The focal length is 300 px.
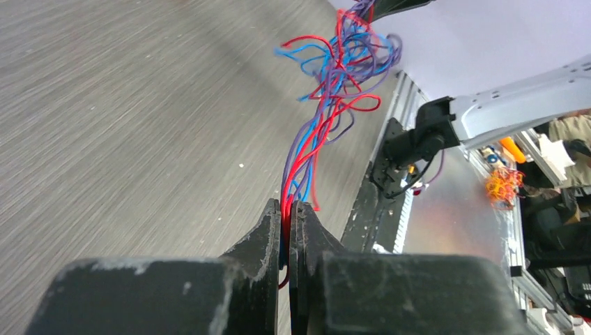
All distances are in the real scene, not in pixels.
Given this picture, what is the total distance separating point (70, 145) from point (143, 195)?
3.32 inches

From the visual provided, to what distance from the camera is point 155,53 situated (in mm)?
393

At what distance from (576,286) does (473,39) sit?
3.448 metres

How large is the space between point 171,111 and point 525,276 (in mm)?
863

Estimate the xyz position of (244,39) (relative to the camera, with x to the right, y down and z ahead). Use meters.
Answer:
(-0.085, -0.214, 0.499)

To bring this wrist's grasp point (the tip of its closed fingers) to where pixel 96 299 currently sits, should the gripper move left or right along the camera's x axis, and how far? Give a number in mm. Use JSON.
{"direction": "left", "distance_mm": 17}

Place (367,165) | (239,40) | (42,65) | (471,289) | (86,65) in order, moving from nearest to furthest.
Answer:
(471,289), (42,65), (86,65), (239,40), (367,165)

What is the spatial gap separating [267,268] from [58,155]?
31.5cm

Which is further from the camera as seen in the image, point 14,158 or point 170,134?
point 170,134

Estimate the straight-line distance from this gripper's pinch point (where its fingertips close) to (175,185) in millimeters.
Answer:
240

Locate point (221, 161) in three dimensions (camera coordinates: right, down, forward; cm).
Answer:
(-9.7, -0.9, 39.3)

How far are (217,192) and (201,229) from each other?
0.051 metres

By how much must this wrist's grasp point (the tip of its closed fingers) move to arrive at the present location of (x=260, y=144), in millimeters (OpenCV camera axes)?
(-48, -53, 292)

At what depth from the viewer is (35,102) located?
0.295 meters

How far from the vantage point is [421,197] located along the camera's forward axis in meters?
0.638

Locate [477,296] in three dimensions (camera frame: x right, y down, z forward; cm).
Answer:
(1.9, 1.4, 3.2)

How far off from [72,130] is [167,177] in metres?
0.104

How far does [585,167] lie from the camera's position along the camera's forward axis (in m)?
1.337

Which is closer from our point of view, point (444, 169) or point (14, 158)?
point (14, 158)

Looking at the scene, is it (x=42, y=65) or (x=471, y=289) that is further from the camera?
(x=42, y=65)

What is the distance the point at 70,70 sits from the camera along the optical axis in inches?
12.78

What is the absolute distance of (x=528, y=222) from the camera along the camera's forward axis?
2238 millimetres

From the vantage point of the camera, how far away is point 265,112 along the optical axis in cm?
46.9

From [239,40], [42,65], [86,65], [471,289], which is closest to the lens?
[471,289]

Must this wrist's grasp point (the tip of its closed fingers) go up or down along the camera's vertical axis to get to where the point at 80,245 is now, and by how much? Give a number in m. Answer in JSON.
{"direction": "down", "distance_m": 0.053}

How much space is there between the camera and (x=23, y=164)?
0.273 m

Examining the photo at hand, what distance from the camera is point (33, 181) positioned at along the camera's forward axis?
27.2cm
